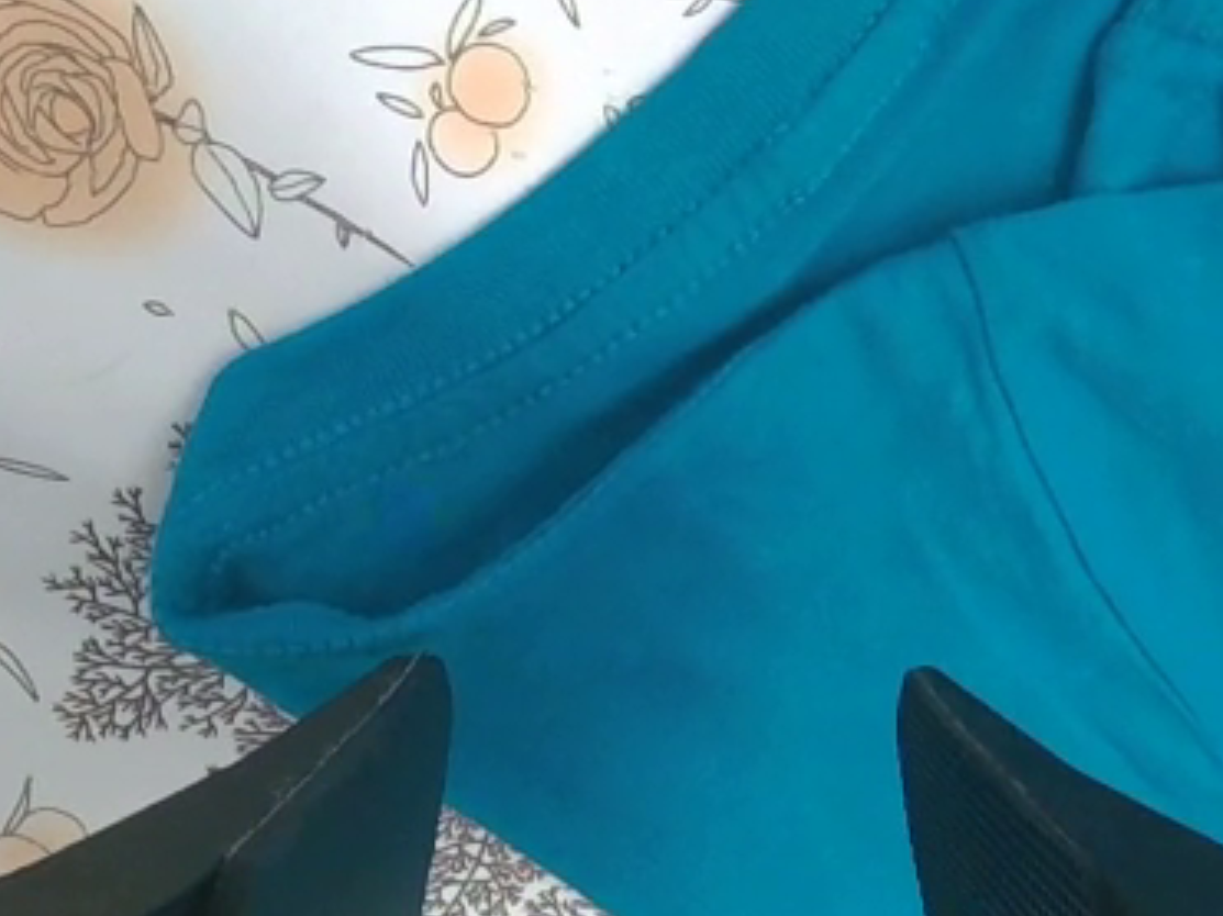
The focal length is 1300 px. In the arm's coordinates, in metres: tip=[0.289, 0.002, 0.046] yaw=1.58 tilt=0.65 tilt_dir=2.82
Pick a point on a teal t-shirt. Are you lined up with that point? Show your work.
Teal t-shirt: pixel (1165, 298)
Spot straight below the gripper: (611, 616)
Offset right in the picture ~ 0.074 m
Offset up in the picture ~ 0.042 m
Picture right, in the arm's axes = (cos(yaw), sin(yaw)) = (cos(1.58), sin(1.58)) = (-0.009, 1.000)
Picture up, in the arm's axes = (-sin(yaw), cos(yaw)) = (-1.000, -0.009)
Move = offset right * picture right + offset up * picture up = 0.074 * (-0.009, 1.000) + 0.042 * (-1.000, -0.009) = (-0.043, 0.074) m
New position = tip + move = (0.289, 0.002) + (-0.043, 0.074) = (0.246, 0.076) m
Distance to move = sqrt((-0.043)**2 + 0.074**2) = 0.086 m
Lined up (within 0.02 m)? 0.086 >= 0.02, so no
